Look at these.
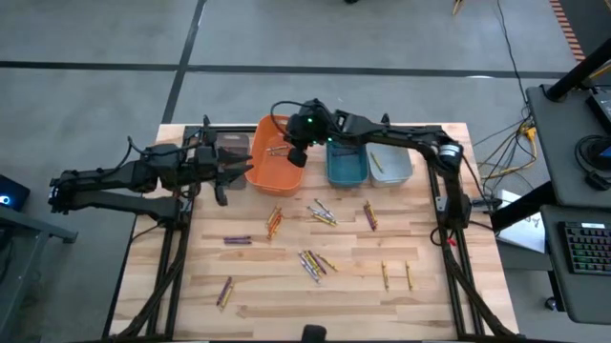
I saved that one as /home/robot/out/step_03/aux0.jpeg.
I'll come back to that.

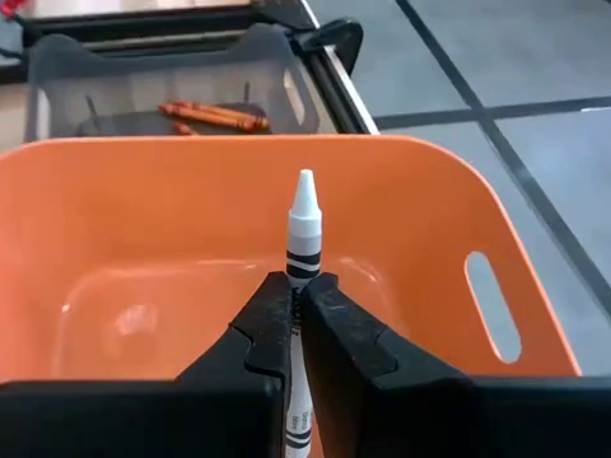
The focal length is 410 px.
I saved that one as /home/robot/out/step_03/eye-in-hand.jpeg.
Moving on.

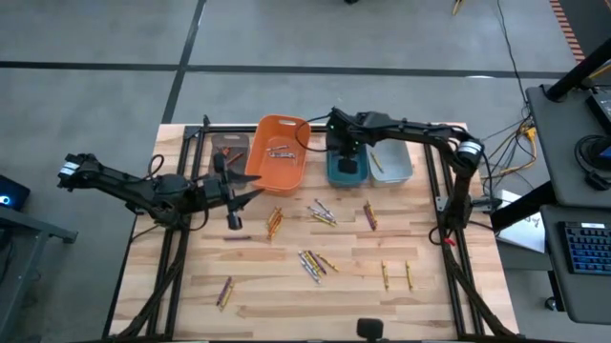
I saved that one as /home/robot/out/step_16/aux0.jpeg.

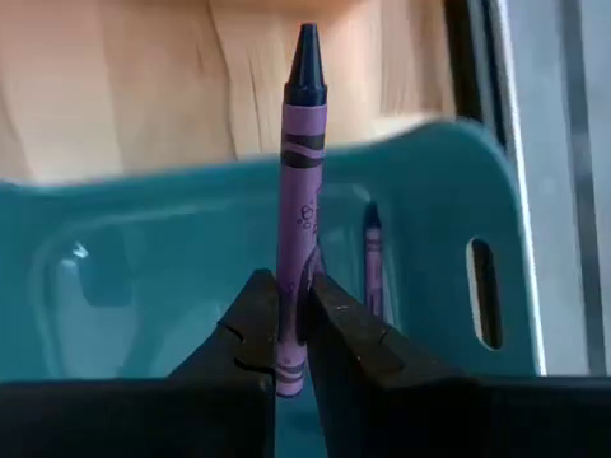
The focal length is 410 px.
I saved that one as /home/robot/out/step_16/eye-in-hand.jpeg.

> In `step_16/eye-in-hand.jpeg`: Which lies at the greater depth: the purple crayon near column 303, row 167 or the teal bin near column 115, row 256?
the teal bin
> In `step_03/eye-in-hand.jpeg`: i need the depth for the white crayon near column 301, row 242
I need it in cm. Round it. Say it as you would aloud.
ten centimetres
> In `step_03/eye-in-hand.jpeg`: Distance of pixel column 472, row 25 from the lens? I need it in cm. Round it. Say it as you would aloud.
two hundred sixteen centimetres
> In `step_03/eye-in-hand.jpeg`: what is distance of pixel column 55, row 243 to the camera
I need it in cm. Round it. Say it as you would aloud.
twenty-four centimetres
